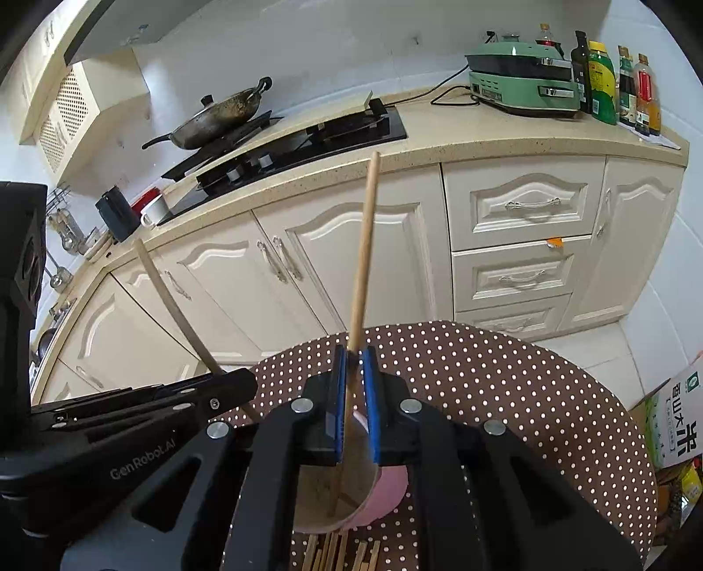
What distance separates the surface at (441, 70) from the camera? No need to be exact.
about 69 centimeters
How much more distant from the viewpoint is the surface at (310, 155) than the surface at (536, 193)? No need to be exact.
about 10 centimeters
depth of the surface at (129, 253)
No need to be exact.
about 69 centimeters
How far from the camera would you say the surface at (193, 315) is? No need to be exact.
about 90 centimeters
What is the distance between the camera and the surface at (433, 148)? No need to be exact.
about 41 centimeters
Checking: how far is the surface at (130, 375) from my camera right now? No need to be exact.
about 81 centimeters
